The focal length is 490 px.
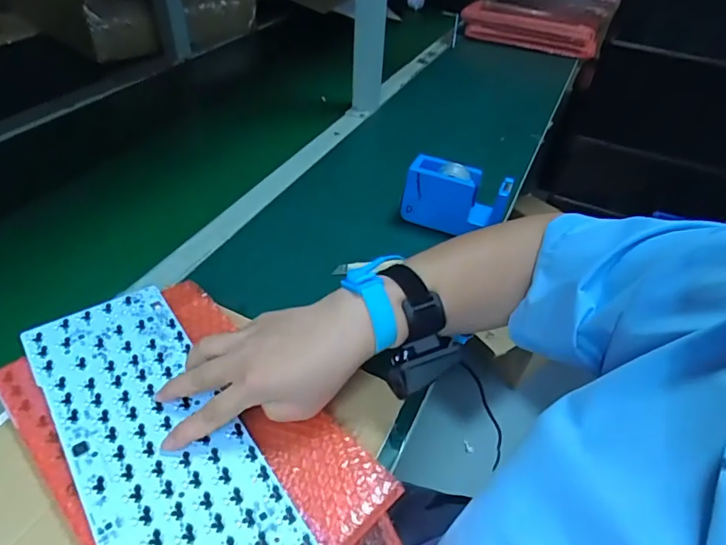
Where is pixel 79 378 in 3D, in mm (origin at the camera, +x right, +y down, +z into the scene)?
(-243, 91, 427)

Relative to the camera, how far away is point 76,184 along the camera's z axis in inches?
32.75

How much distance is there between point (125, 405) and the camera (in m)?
0.411

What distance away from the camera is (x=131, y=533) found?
0.340m

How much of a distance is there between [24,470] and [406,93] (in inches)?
35.94

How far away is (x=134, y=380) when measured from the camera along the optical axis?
43.0 cm

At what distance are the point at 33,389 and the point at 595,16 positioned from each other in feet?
4.540

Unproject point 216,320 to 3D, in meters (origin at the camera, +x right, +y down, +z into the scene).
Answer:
(-0.146, 0.048, 0.493)

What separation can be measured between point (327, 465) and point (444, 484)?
2.995 ft

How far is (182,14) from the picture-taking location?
1.018m

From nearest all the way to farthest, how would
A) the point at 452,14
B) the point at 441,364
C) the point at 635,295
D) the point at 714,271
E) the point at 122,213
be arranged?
the point at 714,271, the point at 635,295, the point at 441,364, the point at 122,213, the point at 452,14

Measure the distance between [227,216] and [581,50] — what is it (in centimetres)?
105.1

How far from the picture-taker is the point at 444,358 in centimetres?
42.5

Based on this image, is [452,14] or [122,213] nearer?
[122,213]

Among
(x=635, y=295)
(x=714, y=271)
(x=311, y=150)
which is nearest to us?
(x=714, y=271)

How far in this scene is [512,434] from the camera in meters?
1.317

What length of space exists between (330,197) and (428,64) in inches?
23.02

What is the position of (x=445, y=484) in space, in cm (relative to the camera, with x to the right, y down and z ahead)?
(20.0, 51.2, 119.1)

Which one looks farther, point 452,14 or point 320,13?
point 452,14

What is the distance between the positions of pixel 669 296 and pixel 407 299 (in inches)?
7.16

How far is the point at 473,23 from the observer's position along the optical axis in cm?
131.3

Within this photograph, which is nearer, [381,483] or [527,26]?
[381,483]

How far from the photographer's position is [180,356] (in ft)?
1.485
